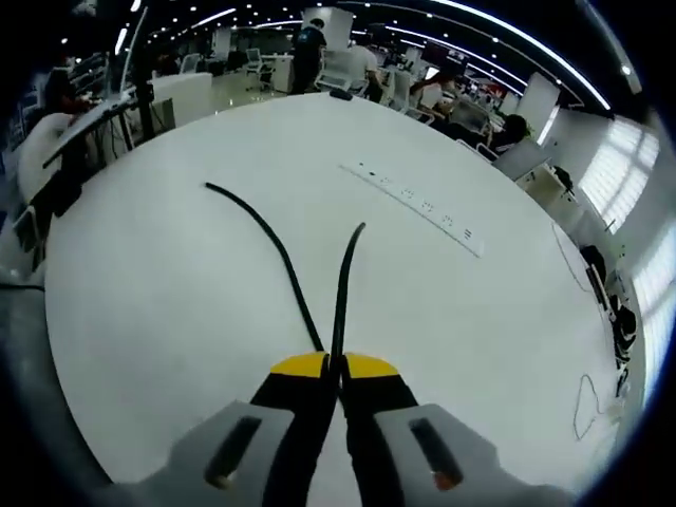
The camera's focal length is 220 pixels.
Prompt: whether the white counter at (160, 286) is farther from the viewer than the spot at pixel (392, 92)
A. No
B. Yes
Response: A

Prompt: Is it the spot at pixel (335, 278) or the spot at pixel (210, 372) that's closer to the camera?
A. the spot at pixel (210, 372)
B. the spot at pixel (335, 278)
Response: A

Prompt: Is the spot at pixel (171, 163) further back in the scene than the spot at pixel (285, 231)?
A. No
B. Yes
Response: B

Prompt: Can you measure the spot at pixel (285, 231) to the spot at pixel (385, 312)?
A. 20.4 cm
B. 14.5 cm
Response: B

